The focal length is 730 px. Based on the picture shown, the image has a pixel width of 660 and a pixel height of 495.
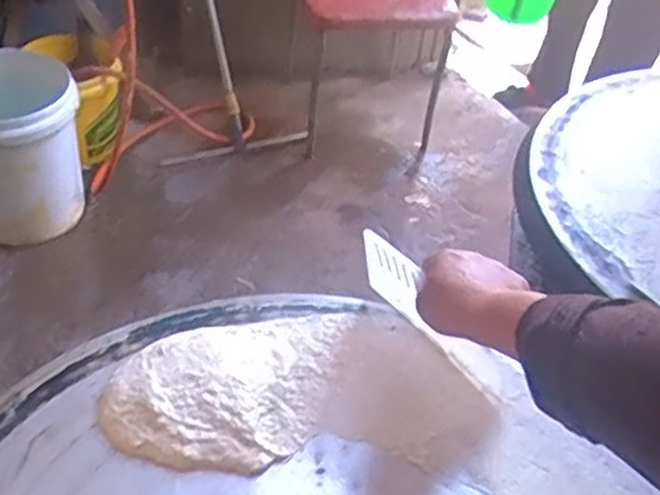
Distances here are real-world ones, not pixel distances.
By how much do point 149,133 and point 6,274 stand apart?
23.33 inches

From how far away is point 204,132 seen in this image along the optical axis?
2.125m

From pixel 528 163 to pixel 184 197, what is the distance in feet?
4.540

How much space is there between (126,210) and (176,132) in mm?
267

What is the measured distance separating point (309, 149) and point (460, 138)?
53.2 centimetres

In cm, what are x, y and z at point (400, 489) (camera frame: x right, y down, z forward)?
(5.5, 18.9, 58.0)

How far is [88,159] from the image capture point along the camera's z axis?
2013mm

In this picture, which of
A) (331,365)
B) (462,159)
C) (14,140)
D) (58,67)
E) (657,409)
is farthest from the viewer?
(462,159)

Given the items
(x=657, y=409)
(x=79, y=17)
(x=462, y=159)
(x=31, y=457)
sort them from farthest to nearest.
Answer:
(x=462, y=159) → (x=79, y=17) → (x=31, y=457) → (x=657, y=409)

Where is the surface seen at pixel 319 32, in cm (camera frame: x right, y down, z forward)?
(-2.8, -59.8, 201.1)

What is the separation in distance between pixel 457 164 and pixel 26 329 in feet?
4.442

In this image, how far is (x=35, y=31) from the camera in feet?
6.623

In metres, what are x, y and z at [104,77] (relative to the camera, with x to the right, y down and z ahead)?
(-0.617, -0.466, 1.972)

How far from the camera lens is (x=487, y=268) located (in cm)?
56.0

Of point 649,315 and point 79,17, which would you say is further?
point 79,17

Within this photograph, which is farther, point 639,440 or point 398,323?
point 398,323

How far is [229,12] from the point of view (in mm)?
2388

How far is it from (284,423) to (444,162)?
5.856 ft

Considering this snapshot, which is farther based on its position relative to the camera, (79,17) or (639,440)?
(79,17)

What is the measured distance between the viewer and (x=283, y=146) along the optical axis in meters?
2.196

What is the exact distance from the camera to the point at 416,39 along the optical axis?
2.462 metres

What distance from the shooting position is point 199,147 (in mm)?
2132

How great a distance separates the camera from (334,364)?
66.8 centimetres
